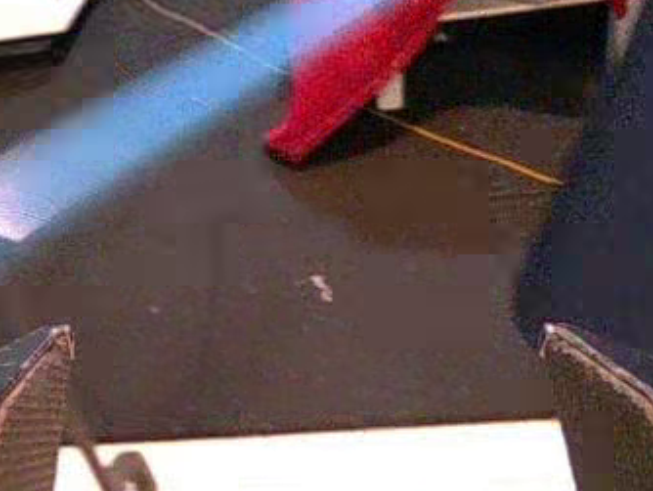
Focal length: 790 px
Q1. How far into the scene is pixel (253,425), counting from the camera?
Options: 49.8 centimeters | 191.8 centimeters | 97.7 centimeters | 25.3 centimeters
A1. 97.7 centimeters

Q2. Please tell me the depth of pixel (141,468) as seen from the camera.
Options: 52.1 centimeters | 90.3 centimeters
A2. 90.3 centimeters

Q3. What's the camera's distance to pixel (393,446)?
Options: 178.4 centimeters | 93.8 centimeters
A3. 93.8 centimeters

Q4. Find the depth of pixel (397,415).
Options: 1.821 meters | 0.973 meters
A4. 0.973 meters

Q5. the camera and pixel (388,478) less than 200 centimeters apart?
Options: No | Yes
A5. Yes

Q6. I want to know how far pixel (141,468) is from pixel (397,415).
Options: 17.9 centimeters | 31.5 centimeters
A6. 31.5 centimeters

